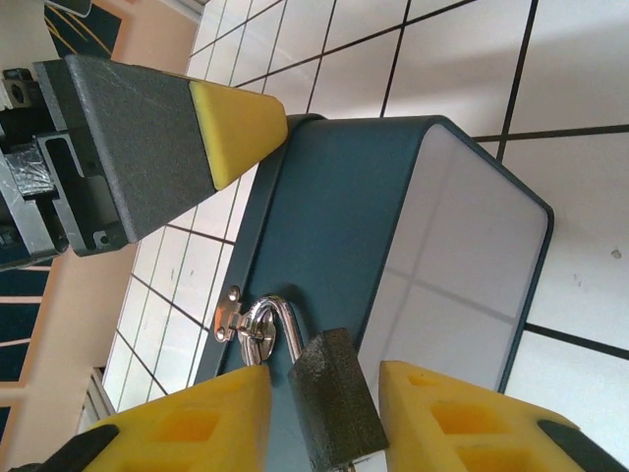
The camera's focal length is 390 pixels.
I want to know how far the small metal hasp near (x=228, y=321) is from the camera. 14.8 cm
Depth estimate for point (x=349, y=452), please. 8.2 cm
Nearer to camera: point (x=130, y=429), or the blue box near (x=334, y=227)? point (x=130, y=429)
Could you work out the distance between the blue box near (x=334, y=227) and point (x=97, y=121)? 7.9 cm
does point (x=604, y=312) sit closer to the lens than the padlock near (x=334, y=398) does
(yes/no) no
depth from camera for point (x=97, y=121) 11.7 cm
